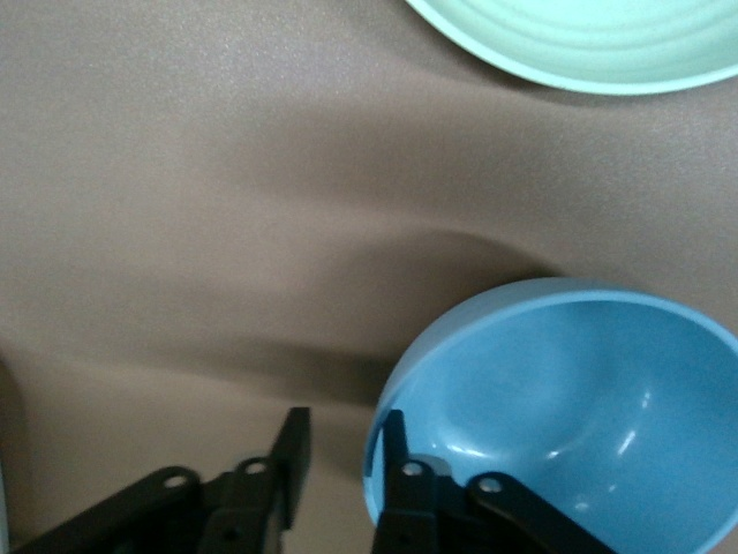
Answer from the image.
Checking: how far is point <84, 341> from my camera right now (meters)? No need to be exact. 0.19 meters
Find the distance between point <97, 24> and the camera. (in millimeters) 150 millimeters
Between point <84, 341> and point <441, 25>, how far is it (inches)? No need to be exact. 7 inches
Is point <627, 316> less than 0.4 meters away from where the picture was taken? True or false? True
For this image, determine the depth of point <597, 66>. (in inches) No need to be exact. 6 inches
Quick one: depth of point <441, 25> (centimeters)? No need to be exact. 13 centimeters
